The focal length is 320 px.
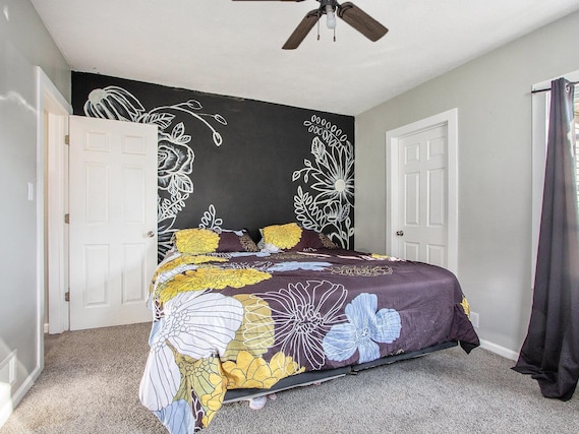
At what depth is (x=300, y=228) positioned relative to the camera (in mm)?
3579

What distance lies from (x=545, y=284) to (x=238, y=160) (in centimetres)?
302

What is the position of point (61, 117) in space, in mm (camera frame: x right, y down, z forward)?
(-2066, -904, 2937)

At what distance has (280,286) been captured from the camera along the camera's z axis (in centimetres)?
175

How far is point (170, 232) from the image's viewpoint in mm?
3404

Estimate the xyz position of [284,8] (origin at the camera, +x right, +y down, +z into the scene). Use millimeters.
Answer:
(-32, -1349, 2073)

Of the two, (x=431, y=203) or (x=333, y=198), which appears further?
(x=333, y=198)

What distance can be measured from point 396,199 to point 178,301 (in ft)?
9.12

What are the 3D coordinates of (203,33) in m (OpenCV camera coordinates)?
(-0.64, -1.36, 2.39)

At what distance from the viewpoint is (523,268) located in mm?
2346

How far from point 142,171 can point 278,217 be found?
157cm

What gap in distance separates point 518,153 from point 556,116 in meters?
0.38

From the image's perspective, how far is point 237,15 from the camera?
2.17 m

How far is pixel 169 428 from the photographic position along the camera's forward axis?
1358 mm

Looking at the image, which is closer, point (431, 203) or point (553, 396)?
point (553, 396)

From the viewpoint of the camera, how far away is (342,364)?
5.85 ft

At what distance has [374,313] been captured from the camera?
6.17ft

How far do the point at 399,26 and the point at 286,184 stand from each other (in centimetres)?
210

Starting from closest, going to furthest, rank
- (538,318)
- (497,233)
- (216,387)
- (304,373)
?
(216,387) < (304,373) < (538,318) < (497,233)

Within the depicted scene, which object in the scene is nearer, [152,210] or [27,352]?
[27,352]

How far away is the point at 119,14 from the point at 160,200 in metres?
1.70

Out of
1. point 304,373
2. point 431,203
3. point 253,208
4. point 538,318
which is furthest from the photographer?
point 253,208

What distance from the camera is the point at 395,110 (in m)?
3.60
